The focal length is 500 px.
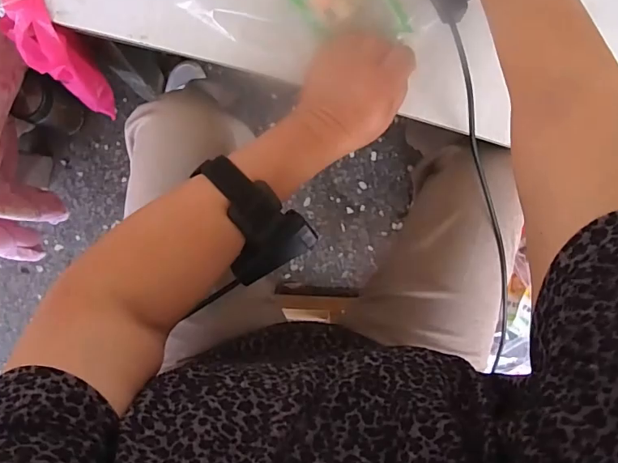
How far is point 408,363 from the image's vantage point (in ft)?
0.927

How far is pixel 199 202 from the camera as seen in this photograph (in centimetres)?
32.4

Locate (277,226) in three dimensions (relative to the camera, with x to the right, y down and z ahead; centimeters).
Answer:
(-2.3, -0.4, 37.3)

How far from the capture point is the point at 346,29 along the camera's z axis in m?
0.380

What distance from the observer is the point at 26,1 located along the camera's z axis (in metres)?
0.354

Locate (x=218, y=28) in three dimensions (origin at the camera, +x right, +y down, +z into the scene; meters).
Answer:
(-0.074, -0.166, 0.379)

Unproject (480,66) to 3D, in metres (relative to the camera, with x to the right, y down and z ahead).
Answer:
(0.139, -0.127, 0.363)

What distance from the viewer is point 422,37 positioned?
39.8 cm

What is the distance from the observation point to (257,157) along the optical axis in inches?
14.03

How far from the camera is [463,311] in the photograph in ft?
1.501

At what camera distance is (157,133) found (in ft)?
1.339

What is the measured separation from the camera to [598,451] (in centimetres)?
14.4
